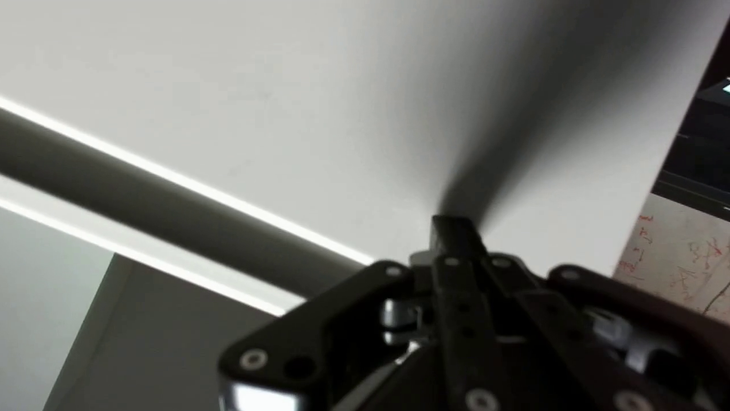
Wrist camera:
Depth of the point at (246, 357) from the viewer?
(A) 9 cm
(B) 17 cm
A
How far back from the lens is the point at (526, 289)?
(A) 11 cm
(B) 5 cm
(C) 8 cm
A
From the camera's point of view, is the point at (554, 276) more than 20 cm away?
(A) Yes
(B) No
B
